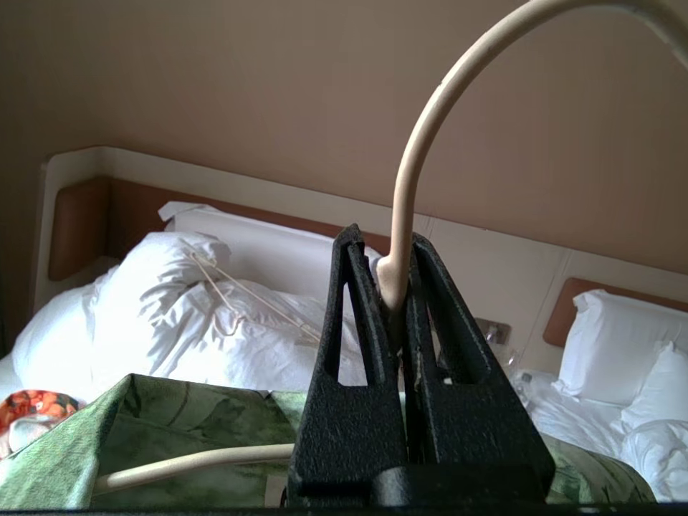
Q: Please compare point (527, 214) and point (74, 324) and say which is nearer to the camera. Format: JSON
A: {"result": "point (74, 324)"}
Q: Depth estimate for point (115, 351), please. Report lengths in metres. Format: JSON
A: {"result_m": 1.01}
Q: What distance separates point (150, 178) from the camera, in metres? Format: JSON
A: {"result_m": 1.58}
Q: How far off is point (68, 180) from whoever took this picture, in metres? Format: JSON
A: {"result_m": 1.45}
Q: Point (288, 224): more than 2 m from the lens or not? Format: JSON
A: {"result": false}
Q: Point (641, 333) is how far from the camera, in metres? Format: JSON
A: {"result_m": 1.73}
